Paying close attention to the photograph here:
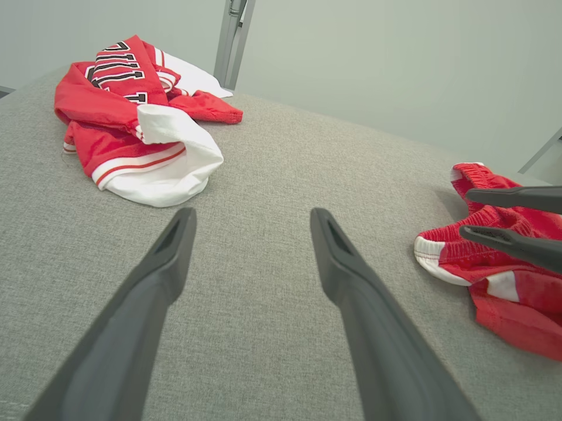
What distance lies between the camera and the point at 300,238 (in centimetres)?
24.6

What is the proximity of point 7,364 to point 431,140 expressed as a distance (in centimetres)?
97.6

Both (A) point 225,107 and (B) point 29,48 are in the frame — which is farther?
(B) point 29,48

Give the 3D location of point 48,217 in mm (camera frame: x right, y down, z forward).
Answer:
(-169, 6, 186)

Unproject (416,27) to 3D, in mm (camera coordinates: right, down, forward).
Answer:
(308, -418, 669)

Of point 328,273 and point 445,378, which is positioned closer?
point 445,378

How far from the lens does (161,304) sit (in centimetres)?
7.2

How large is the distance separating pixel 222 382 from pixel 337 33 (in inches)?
28.99

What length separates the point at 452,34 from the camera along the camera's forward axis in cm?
68.3

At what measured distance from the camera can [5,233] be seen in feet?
0.558

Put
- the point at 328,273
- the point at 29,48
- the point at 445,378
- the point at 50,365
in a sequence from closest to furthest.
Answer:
the point at 445,378 → the point at 328,273 → the point at 50,365 → the point at 29,48

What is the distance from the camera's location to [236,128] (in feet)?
1.102

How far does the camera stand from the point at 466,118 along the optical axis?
82.6 centimetres

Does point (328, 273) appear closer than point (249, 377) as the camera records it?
Yes

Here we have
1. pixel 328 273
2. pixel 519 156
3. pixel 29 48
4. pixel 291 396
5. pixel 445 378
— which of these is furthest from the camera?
pixel 519 156

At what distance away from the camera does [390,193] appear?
0.335 metres

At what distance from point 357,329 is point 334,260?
1.8 cm

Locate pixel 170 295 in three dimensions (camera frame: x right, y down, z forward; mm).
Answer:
(-31, 24, 78)

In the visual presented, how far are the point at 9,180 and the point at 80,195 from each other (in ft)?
0.195

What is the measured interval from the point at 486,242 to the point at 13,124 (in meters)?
0.411

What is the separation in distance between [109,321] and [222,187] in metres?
0.204

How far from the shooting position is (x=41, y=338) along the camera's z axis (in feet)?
0.487

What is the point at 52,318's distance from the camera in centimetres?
15.5
